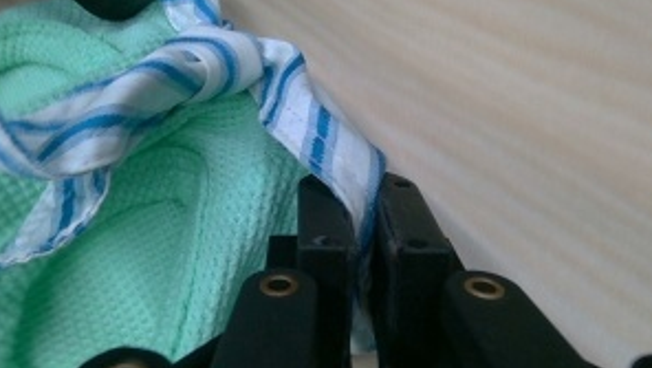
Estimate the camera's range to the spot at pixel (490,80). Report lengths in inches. 5.9 inches
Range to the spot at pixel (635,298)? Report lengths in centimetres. 11.9 centimetres
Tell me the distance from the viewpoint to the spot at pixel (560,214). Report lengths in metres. 0.130 metres
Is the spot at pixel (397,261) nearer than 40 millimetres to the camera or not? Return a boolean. false
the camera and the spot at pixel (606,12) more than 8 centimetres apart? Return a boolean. true
